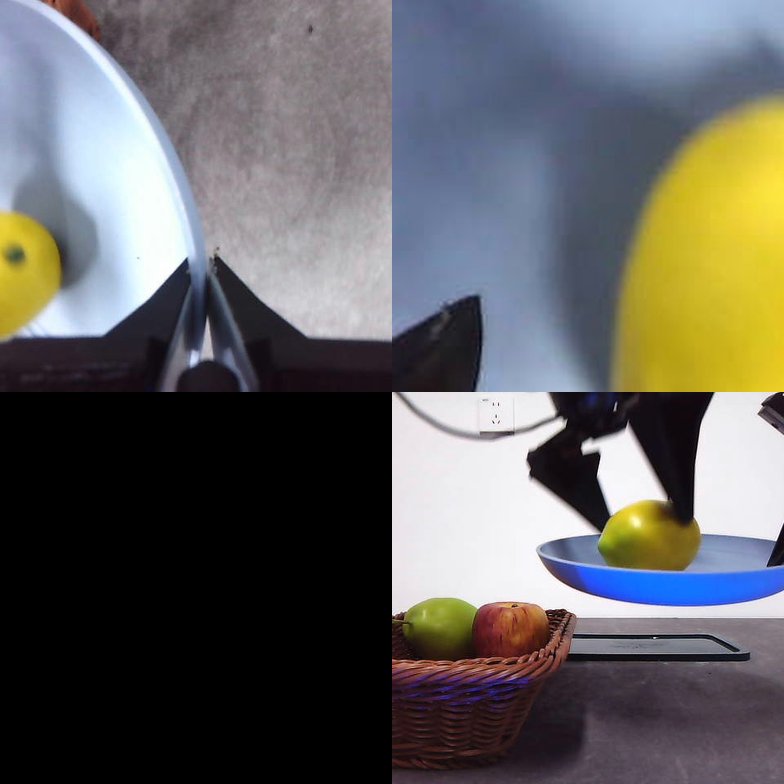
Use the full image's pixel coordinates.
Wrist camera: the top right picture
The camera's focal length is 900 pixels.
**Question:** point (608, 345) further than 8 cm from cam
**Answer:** Yes.

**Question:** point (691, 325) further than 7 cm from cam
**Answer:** Yes.

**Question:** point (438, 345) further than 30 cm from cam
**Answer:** No.

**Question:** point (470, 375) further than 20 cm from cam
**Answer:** No.

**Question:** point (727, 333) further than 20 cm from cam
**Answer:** No.

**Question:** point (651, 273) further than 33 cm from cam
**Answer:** No.

